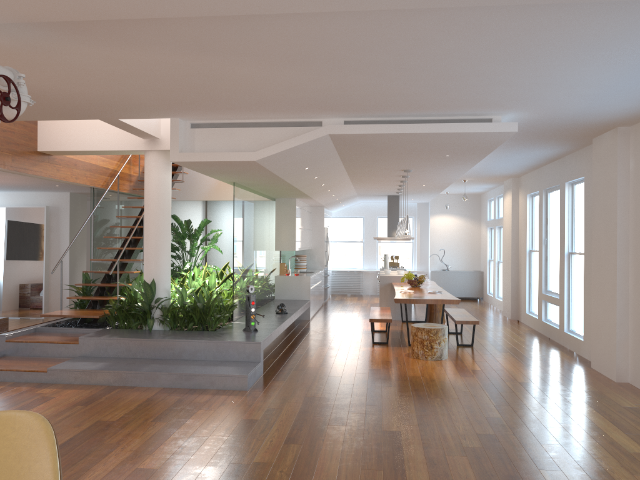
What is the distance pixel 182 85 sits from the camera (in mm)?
4417

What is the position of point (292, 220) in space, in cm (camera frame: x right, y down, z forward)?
(-51, -37, 1037)

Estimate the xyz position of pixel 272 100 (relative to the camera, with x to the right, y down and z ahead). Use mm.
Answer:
(-414, -1226, 4866)

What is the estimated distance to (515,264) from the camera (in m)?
10.6

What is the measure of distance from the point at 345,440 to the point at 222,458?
92 centimetres

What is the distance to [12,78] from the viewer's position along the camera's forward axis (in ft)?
10.7

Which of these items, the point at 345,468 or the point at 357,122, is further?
the point at 357,122

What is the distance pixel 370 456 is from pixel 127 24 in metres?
3.14

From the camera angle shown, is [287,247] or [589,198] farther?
[287,247]

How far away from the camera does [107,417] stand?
15.1 feet

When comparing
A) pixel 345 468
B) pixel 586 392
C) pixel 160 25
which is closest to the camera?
pixel 160 25

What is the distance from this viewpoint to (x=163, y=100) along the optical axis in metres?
4.89

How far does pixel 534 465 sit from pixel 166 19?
360 cm

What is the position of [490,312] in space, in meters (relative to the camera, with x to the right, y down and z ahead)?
(3.59, 1.52, 11.68)

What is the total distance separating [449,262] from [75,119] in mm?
10779

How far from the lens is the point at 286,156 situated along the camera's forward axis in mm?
5830

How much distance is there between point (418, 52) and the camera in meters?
3.60

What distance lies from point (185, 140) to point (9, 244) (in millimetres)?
6468

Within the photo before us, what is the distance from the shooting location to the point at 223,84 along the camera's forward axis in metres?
4.37

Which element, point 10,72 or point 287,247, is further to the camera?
point 287,247

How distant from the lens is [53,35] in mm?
3363

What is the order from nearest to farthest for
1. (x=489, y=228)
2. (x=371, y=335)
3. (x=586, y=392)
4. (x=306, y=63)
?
(x=306, y=63) → (x=586, y=392) → (x=371, y=335) → (x=489, y=228)

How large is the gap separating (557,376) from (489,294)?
7.55 m
